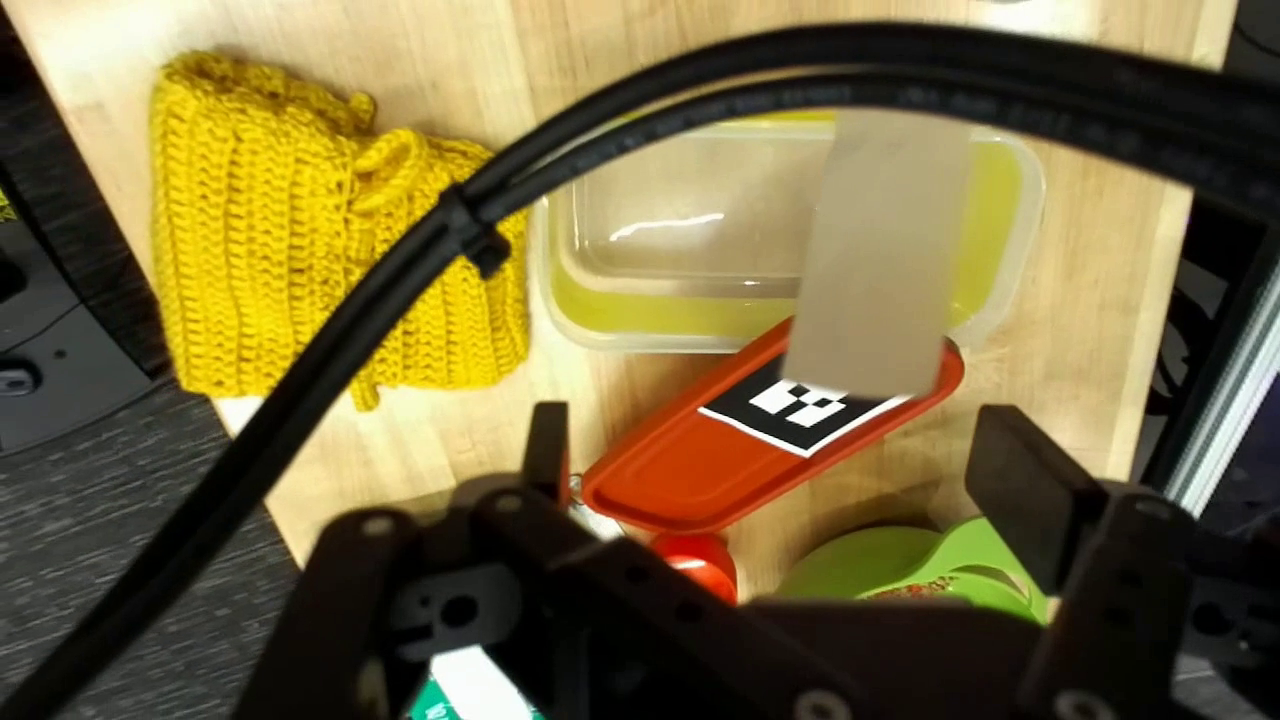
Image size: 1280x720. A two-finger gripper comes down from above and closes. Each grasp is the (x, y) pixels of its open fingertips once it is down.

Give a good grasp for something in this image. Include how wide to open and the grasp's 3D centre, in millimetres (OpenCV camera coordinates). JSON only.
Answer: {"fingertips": [[381, 161], [421, 193]], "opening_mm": 24, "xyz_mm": [-118, -90, 361]}

